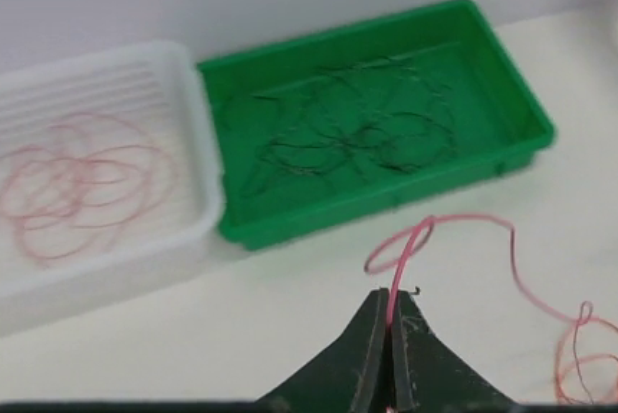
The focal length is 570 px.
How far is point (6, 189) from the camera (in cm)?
66.5
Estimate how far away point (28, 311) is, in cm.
55.9
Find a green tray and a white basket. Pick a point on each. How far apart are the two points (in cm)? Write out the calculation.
Green tray: at (352, 121), depth: about 70.1 cm
White basket: at (125, 110), depth: about 68.0 cm
Gap in the image plane: about 27.2 cm
Depth gap = 70.1 - 68.0 = 2.1 cm
Straight-line distance = sqrt(gap in the image plane^2 + depth gap^2) = sqrt(27.2^2 + 2.1^2) = 27.3 cm
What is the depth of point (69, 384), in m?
0.556
